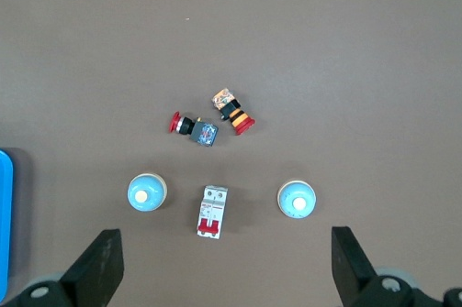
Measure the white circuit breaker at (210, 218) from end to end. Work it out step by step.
True span ≈ 7.7 cm
Endpoints: (207, 236), (216, 186)
Span in pixels = sqrt((216 - 207)^2 + (236 - 186)^2) = 51 px
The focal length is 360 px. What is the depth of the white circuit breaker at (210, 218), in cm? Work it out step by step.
Distance from the camera = focal length * true span / span in pixels = 360 * 7.7 / 51 = 54.4 cm
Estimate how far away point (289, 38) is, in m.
0.622
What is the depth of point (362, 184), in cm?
61.5
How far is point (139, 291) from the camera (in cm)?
60.8
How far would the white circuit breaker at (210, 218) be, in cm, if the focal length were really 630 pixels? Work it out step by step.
Distance from the camera = focal length * true span / span in pixels = 630 * 7.7 / 51 = 95.1 cm
